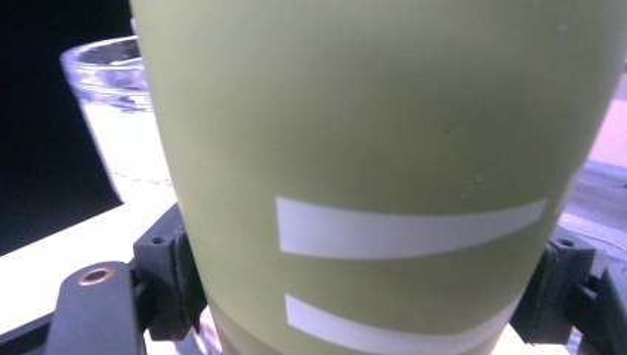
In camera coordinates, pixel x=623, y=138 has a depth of 1150 mm.
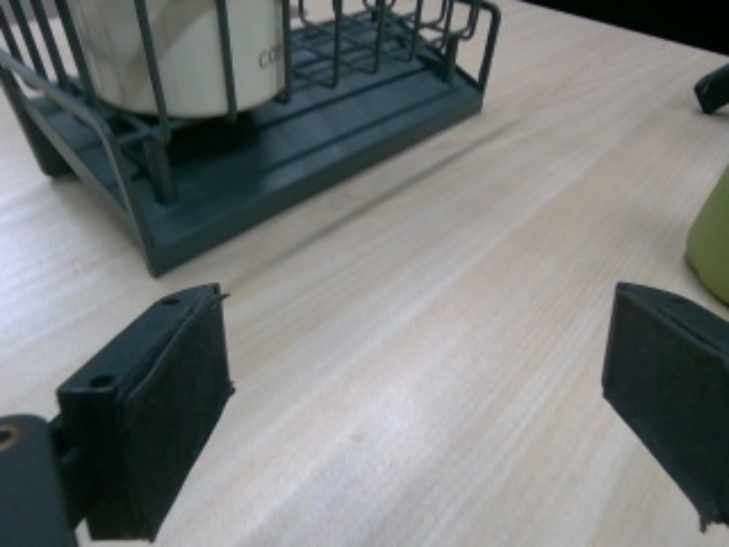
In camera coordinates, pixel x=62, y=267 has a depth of 188 mm.
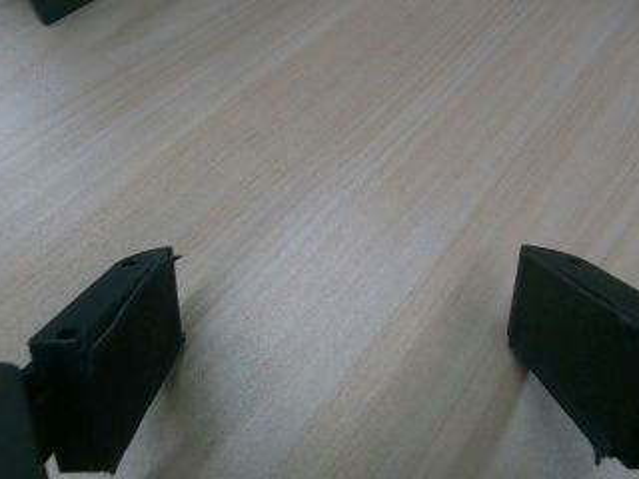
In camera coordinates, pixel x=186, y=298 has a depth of 107 mm.
